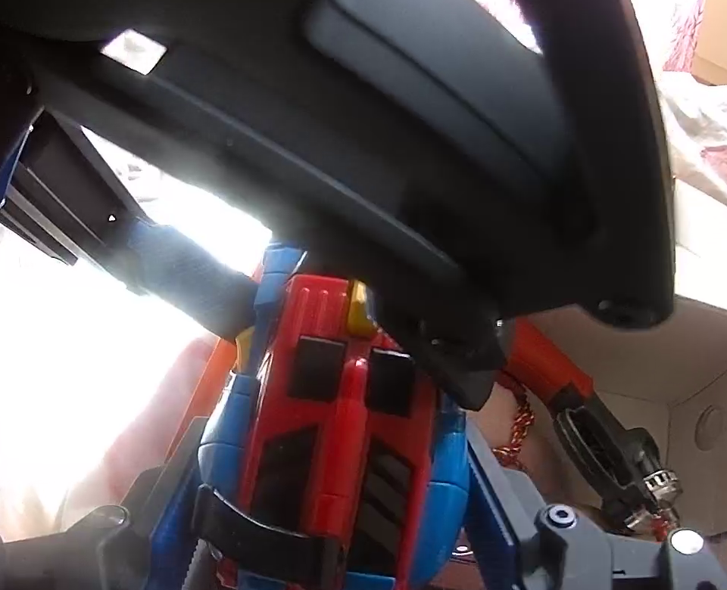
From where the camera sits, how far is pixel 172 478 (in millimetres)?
83

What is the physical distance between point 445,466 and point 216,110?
7.5cm

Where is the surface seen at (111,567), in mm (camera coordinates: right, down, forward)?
(-41, 46, 59)

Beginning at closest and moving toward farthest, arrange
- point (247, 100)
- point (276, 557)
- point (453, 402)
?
point (247, 100)
point (276, 557)
point (453, 402)

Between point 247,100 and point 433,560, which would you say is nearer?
point 247,100

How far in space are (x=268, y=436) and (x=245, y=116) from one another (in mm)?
57

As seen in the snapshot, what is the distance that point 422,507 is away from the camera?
82 mm

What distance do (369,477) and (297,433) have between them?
0.051ft

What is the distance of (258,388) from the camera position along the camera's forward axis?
9.1 centimetres

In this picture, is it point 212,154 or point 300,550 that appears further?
point 300,550

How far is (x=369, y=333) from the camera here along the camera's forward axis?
91mm

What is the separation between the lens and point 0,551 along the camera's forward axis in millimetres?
57

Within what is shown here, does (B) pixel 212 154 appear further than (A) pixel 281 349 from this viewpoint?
No

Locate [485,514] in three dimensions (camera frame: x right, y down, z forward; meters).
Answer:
(0.026, 0.045, 0.085)

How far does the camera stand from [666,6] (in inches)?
27.34

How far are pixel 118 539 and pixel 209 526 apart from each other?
0.02m

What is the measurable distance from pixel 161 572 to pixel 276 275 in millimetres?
70

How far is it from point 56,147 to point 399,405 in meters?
0.10

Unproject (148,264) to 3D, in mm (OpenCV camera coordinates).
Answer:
(-53, -8, 106)

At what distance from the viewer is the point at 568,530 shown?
70mm

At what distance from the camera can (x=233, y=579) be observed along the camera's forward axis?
0.08 metres

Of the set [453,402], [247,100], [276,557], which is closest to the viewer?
[247,100]

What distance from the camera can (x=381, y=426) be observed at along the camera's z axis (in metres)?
0.09
